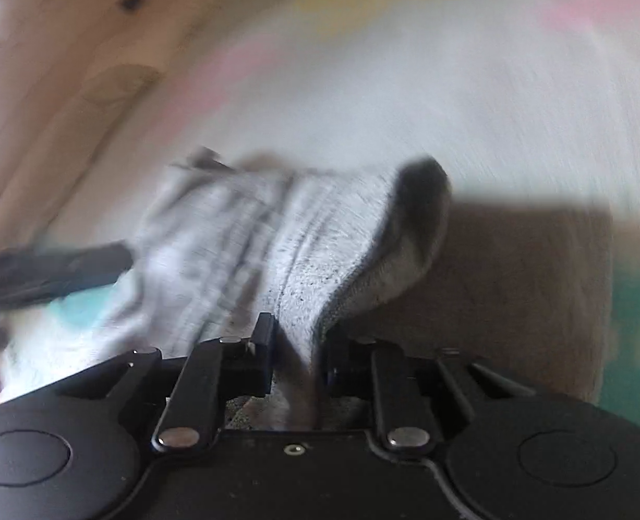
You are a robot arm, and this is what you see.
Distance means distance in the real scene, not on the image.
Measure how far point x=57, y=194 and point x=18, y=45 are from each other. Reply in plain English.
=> approx 59cm
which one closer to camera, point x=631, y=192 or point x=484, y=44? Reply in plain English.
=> Should be point x=631, y=192.
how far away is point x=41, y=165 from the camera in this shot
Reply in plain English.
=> That's 66cm.
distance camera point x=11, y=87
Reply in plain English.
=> Looks like 76cm.
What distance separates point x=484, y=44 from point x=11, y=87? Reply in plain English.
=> It's about 115cm.
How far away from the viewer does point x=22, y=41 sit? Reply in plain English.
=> About 74cm from the camera.
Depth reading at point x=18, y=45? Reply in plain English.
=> Roughly 74cm.
